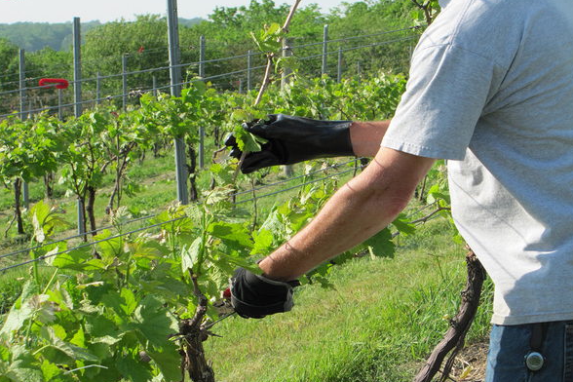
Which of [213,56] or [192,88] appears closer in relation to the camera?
[192,88]

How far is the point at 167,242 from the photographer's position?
185cm

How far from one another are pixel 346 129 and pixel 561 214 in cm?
80

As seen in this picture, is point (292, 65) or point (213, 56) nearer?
point (292, 65)

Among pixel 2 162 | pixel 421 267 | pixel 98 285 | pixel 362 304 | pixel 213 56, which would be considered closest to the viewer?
pixel 98 285

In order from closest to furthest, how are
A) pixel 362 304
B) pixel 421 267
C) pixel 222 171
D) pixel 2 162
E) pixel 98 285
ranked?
1. pixel 98 285
2. pixel 222 171
3. pixel 362 304
4. pixel 421 267
5. pixel 2 162

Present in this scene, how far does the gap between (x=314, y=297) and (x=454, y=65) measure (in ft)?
11.0

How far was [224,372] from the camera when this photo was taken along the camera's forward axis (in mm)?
3099

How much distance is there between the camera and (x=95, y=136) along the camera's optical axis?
233 inches

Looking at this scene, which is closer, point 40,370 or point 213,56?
point 40,370

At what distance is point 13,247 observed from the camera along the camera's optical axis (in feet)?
24.0

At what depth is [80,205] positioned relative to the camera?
6.29 metres

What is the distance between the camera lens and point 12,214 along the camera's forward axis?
8891 mm

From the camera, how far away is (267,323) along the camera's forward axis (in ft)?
12.5

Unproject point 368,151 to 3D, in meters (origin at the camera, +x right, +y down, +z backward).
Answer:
(0.28, -0.13, -1.84)

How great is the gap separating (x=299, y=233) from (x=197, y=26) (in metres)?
52.7

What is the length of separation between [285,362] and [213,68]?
33359 mm

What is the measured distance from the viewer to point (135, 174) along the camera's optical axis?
12554mm

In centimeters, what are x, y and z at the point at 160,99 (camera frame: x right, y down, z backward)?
(-137, -99, -596)

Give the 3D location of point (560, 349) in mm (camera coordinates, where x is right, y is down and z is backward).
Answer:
(632, 365, -1261)

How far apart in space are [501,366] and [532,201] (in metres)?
0.41

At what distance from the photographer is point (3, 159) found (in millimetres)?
6023

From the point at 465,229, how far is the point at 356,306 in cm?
247
